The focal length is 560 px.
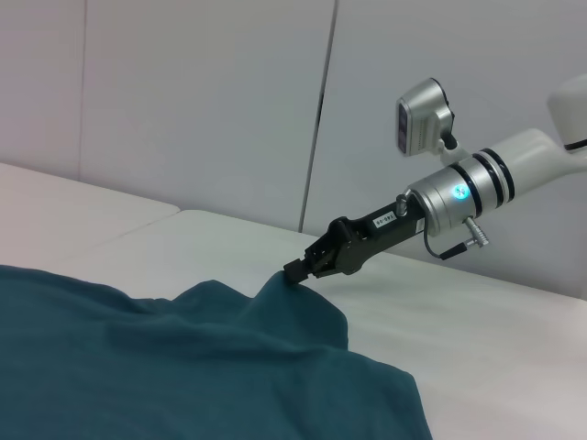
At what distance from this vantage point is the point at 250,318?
19.96 inches

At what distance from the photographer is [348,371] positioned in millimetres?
435

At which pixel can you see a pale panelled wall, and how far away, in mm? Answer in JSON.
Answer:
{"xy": [184, 102], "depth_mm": 844}

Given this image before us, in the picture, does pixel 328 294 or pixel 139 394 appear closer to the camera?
pixel 139 394

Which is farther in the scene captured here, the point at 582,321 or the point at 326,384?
the point at 582,321

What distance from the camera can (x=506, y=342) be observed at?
1.859ft

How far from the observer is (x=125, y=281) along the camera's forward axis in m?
0.572

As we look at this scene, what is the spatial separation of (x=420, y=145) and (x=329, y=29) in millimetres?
291

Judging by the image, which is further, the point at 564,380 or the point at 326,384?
the point at 564,380

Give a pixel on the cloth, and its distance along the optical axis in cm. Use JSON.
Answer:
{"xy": [138, 368], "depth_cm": 40.5}

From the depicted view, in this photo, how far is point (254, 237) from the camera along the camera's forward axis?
776 mm

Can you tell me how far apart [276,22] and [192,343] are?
0.506 m

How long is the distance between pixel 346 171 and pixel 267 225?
144mm

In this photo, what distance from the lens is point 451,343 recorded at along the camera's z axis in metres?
0.546

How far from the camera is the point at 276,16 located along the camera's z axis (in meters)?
0.774

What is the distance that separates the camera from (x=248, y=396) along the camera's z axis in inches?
15.74

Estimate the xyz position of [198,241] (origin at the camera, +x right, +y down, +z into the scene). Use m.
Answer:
(-0.116, 0.023, 0.728)

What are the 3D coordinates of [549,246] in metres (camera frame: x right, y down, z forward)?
(0.348, 0.030, 0.749)

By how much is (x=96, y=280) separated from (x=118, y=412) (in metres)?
0.227
